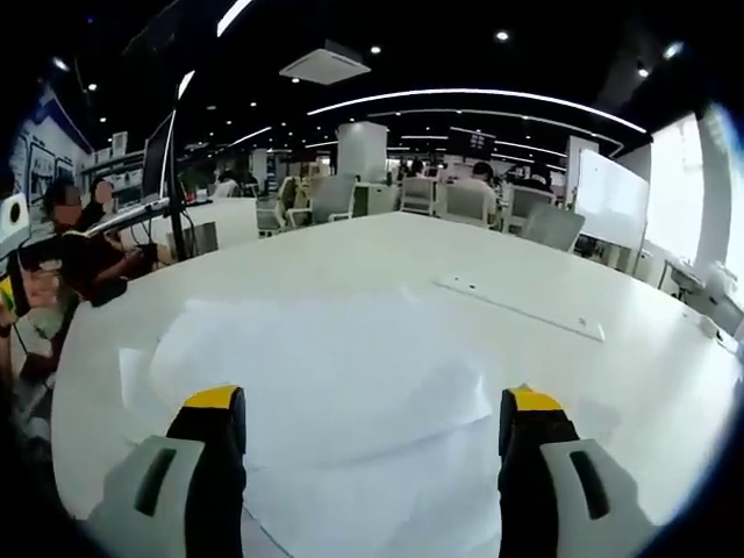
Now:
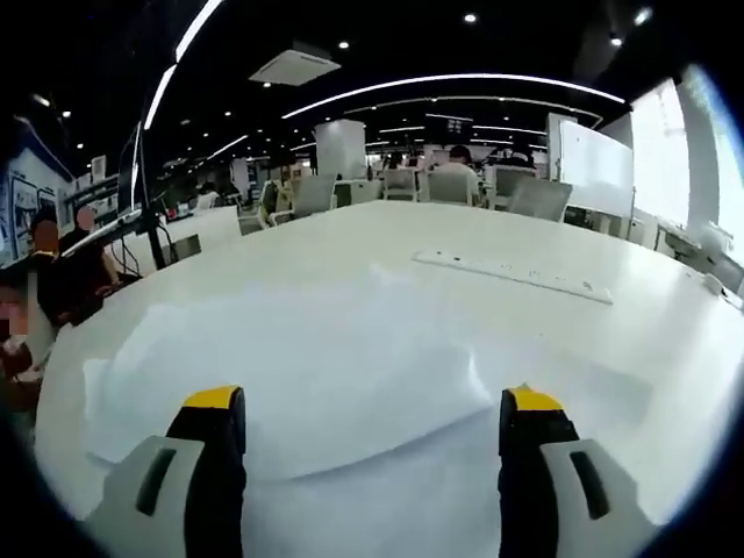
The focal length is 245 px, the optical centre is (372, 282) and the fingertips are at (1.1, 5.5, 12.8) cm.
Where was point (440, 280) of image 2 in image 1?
[455, 305]
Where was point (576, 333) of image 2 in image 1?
[568, 365]
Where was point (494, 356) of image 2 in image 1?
[497, 378]
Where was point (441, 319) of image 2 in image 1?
[456, 342]
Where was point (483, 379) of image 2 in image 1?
[486, 396]
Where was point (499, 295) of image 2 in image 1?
[507, 325]
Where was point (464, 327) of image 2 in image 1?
[475, 351]
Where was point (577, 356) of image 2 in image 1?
[570, 388]
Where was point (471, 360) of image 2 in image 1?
[480, 380]
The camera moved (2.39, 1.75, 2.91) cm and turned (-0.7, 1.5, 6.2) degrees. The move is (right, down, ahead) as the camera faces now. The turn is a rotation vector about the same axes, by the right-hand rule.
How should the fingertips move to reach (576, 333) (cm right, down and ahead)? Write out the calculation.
In image 1: (568, 365)
Lens distortion: too large to triangulate
Depth ≈ 16.2 cm
Right of the camera ≈ 18.5 cm
Down from the camera ≈ 4.6 cm
From the fingertips = (right, down, depth) − fingertips = (18.5, 4.6, 16.2) − (1.1, 5.5, 12.8) = (17.4, -0.9, 3.4) cm
Is that point where the fingertips would close? no
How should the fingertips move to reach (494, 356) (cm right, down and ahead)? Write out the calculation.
In image 1: (497, 378)
Lens distortion: too large to triangulate
Depth ≈ 15.5 cm
Right of the camera ≈ 8.8 cm
Down from the camera ≈ 5.3 cm
From the fingertips = (right, down, depth) − fingertips = (8.8, 5.3, 15.5) − (1.1, 5.5, 12.8) = (7.7, -0.2, 2.7) cm
Is that point where the fingertips would close? no
